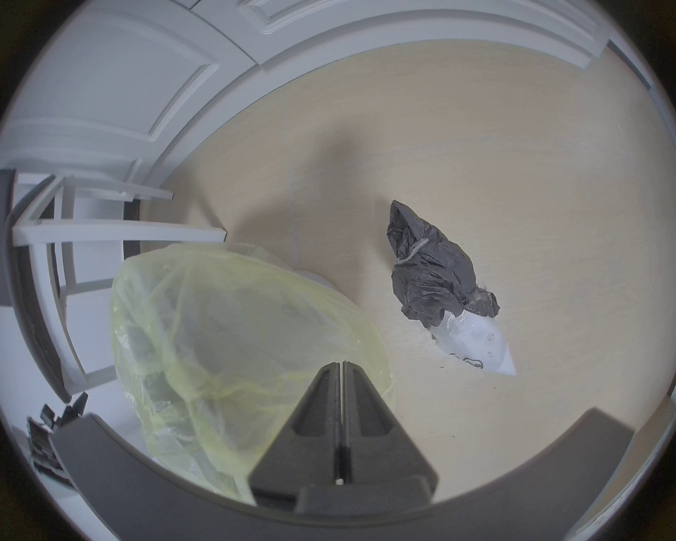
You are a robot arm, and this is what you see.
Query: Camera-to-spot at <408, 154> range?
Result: Roughly 22.6 cm from the viewpoint.
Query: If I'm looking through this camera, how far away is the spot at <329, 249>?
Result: I'd estimate 28.5 cm.
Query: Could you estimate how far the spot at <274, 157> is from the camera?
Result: Somewhere near 30.5 cm.
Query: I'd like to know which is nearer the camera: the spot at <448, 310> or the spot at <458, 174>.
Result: The nearer one is the spot at <448, 310>.
